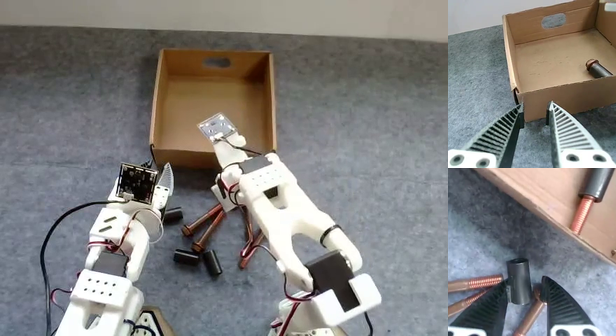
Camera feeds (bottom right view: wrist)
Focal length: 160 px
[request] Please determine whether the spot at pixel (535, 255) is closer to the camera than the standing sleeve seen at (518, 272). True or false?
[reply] false
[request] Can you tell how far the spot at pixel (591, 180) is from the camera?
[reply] about 10.7 cm
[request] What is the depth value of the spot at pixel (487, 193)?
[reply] about 12.0 cm
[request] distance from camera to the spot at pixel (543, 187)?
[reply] about 11.7 cm
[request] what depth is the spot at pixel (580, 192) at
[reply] about 11.4 cm
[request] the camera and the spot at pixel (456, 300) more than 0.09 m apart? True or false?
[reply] true
